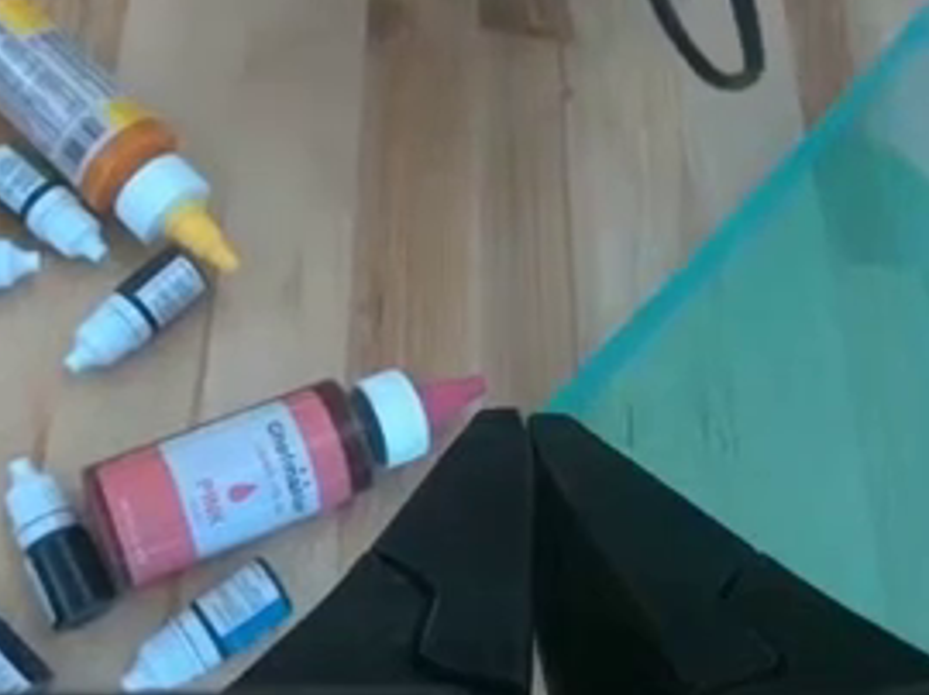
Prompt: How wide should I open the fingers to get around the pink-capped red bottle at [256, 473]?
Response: 3.3 cm

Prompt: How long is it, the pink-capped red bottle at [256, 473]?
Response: 12.2 cm

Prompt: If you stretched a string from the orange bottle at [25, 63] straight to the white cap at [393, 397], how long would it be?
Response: 15.6 cm

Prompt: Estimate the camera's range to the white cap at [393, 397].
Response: 32.7 cm

